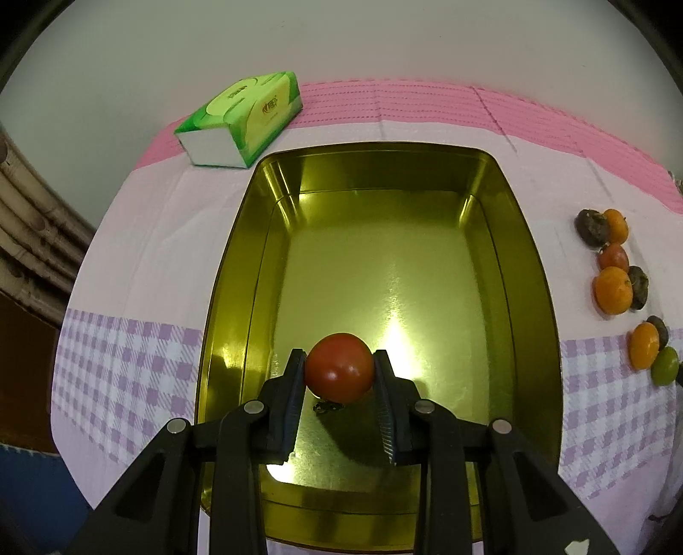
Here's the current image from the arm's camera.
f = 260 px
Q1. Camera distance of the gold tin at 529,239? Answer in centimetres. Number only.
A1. 11.9

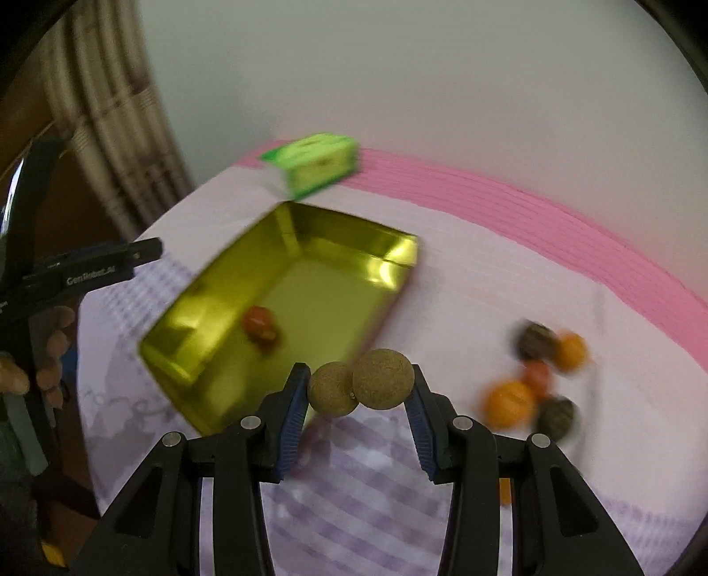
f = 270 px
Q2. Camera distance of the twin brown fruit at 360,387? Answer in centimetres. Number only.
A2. 9.7

